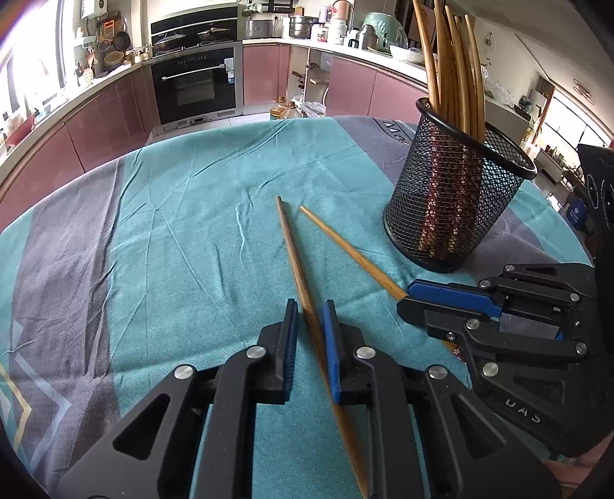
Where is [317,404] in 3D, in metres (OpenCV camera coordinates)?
(0.004, 0.076, 0.097)

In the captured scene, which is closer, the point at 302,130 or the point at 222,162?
the point at 222,162

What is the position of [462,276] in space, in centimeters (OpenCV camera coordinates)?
(11.6, 2.1, 15.1)

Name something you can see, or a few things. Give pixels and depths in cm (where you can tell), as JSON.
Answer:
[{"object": "darker chopstick", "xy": [292, 246], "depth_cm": 15.2}, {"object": "built-in oven", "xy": [196, 88], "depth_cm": 159.9}, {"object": "lighter chopstick", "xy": [345, 250], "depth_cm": 15.5}, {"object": "black mesh holder", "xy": [453, 207]}]

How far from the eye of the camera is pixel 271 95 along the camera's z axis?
6.407 ft

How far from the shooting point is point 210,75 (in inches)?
60.97

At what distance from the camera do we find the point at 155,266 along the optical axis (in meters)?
0.13

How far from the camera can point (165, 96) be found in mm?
1503

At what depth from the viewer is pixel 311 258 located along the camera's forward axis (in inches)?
5.90

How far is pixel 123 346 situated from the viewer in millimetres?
98

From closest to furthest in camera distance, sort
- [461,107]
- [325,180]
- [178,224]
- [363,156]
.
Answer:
[461,107]
[178,224]
[325,180]
[363,156]

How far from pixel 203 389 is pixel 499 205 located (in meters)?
0.17

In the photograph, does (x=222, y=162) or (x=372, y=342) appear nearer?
(x=372, y=342)

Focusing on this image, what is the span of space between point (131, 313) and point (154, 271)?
33mm

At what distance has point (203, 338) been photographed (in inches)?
4.39

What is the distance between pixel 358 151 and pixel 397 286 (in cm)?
15.9

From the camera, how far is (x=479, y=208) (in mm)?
114

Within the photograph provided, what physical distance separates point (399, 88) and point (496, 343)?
2.852 ft
